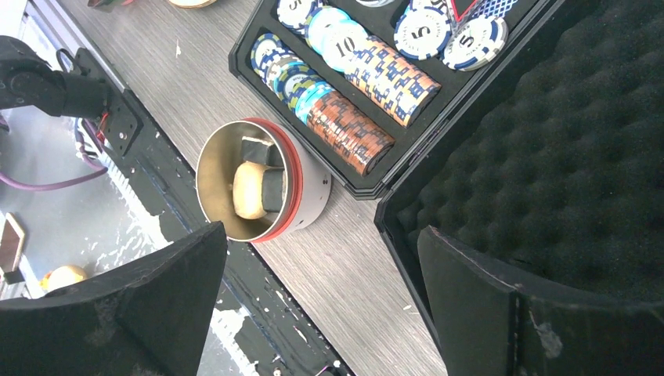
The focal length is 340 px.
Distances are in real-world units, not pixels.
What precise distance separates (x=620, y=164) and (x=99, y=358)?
0.710 feet

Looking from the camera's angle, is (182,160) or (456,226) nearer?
(456,226)

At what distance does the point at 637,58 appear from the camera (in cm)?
17.8

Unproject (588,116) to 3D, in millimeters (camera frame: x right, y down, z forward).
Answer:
(143, -42, 184)

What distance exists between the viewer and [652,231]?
5.72 inches

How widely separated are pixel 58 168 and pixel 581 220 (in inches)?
30.01

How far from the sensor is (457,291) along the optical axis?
0.104 m

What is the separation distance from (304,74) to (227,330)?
1.074 ft

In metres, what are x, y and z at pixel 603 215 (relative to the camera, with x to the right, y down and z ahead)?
(0.133, 0.011, 0.161)

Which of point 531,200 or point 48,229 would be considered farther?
point 48,229

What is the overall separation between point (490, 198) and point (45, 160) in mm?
761

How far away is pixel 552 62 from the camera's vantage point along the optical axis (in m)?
0.212

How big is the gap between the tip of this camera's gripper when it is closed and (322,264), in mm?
220

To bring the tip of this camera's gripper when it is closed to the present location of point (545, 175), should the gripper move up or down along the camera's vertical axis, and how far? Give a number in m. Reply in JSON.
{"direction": "up", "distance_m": 0.028}

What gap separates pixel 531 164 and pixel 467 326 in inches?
5.57

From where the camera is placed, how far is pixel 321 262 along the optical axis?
0.362 m

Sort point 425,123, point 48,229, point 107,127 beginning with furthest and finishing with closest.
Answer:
point 48,229 > point 107,127 > point 425,123

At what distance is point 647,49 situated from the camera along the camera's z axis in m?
0.177

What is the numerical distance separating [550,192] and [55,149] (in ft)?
2.482

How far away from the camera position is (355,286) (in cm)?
34.4

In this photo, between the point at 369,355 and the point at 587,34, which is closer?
the point at 587,34

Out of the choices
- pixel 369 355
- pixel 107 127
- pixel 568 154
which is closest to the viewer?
pixel 568 154

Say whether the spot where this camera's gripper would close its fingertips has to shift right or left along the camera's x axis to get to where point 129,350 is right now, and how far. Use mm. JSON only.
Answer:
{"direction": "left", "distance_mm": 42}

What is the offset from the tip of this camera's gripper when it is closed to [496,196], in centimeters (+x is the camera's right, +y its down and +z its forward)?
(10.8, -1.5, 6.1)

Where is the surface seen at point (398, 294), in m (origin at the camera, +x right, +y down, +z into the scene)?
(0.067, 0.098, 0.323)

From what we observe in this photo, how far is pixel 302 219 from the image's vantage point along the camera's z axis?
0.319 meters

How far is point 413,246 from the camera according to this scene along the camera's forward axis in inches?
9.54
